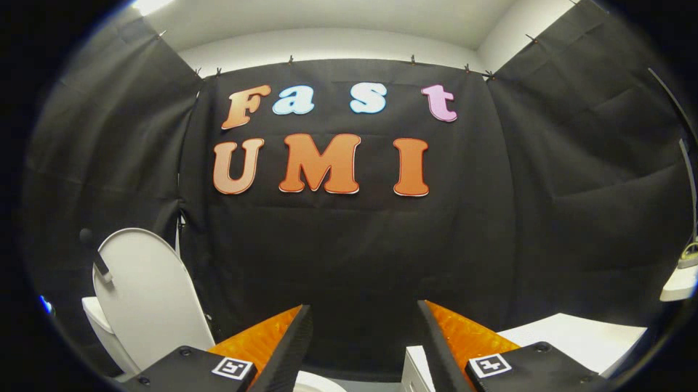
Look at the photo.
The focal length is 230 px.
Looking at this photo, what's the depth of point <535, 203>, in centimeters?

84.3 centimeters.

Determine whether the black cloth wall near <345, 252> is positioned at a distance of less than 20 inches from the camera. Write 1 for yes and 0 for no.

0

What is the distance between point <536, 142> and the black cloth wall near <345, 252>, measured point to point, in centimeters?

110.9 centimeters.

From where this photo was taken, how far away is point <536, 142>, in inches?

32.4 inches.

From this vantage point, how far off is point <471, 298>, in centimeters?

92.6 centimeters.

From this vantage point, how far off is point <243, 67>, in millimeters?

1356 millimeters.

